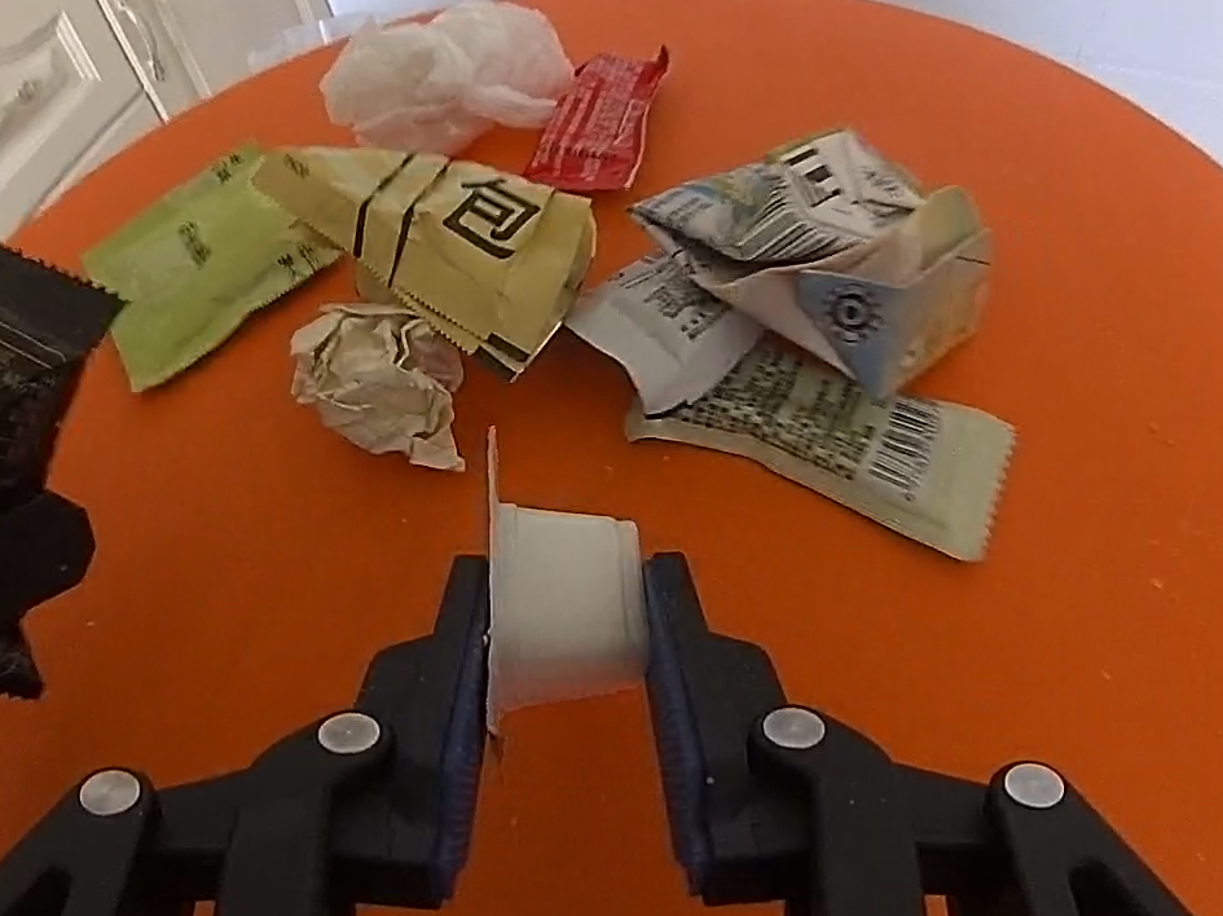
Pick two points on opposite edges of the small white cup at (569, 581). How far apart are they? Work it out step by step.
Physical size ≈ 2.2 cm
Endpoints: (490, 582), (643, 581)
Apparent size = √((643 - 490)² + (582 - 581)²) = 153 px
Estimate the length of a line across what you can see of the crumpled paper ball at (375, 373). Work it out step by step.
Physical size ≈ 3.2 cm
Endpoints: (375, 304), (377, 454)
Apparent size = √((377 - 375)² + (454 - 304)²) = 150 px
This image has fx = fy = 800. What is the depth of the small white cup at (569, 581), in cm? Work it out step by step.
Distance from the camera = focal length · physical size / apparent size = 800 · 2.2 / 153 = 11.5 cm
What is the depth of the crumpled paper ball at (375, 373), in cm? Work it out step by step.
Distance from the camera = focal length · physical size / apparent size = 800 · 3.2 / 150 = 17.1 cm
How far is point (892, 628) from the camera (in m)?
0.128
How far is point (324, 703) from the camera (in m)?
0.139
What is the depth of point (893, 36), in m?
0.249
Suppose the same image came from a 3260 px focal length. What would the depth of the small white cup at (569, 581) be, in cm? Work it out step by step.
Distance from the camera = focal length · physical size / apparent size = 3260 · 2.2 / 153 = 46.9 cm
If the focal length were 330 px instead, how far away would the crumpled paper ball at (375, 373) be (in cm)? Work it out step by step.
Distance from the camera = focal length · physical size / apparent size = 330 · 3.2 / 150 = 7.0 cm
